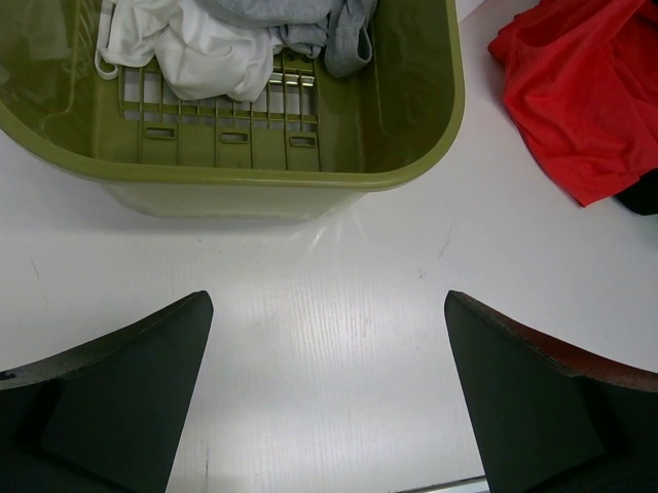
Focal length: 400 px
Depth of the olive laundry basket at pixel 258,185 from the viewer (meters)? 0.218 m, roughly.
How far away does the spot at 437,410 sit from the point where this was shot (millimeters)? I'd estimate 397 mm.
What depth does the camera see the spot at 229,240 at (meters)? About 0.372 m.
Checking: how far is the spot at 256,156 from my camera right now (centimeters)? Close to 37.5 cm.
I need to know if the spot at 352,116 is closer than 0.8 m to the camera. Yes.
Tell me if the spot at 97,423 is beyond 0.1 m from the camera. No.
